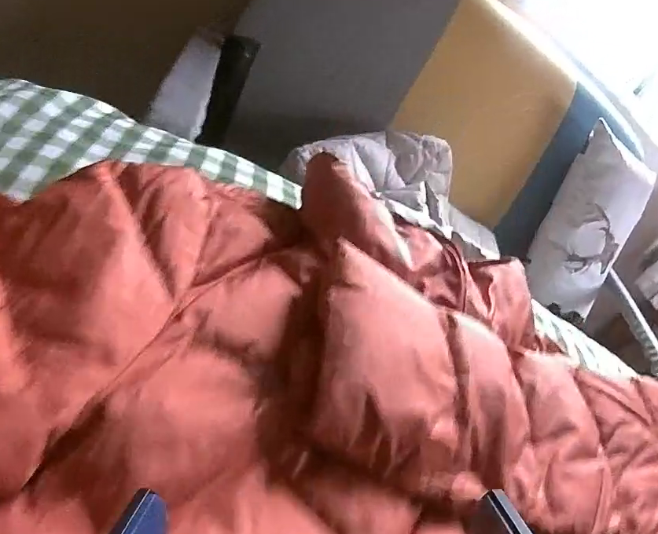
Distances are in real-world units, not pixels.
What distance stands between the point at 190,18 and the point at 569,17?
3.552 ft

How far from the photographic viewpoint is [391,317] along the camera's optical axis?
240mm

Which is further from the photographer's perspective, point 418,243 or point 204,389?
point 418,243

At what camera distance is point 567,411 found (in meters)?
0.263

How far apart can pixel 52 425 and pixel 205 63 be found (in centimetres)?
68.8

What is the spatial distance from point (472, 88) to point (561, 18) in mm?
583

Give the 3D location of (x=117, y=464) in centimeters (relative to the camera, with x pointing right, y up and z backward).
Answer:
(-7.4, -6.6, -14.7)

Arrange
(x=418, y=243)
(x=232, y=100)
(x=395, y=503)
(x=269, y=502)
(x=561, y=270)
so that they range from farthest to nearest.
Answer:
(x=561, y=270) > (x=232, y=100) > (x=418, y=243) > (x=395, y=503) > (x=269, y=502)

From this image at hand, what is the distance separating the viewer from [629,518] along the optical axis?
0.233 meters

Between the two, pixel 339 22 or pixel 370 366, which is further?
pixel 339 22

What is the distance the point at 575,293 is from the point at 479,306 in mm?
992

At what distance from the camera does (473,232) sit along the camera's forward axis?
3.520 feet

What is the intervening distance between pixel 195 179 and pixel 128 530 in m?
0.234

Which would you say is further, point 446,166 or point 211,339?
point 446,166

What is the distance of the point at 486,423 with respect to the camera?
223 mm

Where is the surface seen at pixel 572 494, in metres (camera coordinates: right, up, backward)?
(0.140, -0.121, -0.227)

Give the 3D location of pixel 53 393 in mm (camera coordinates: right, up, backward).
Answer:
(-99, -41, -150)

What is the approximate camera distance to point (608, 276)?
4.120 feet

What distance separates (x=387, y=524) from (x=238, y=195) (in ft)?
0.711

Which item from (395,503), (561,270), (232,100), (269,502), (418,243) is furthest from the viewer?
(561,270)

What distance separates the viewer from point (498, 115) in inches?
41.83

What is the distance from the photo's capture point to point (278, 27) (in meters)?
0.876

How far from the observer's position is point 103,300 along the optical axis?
0.188 metres
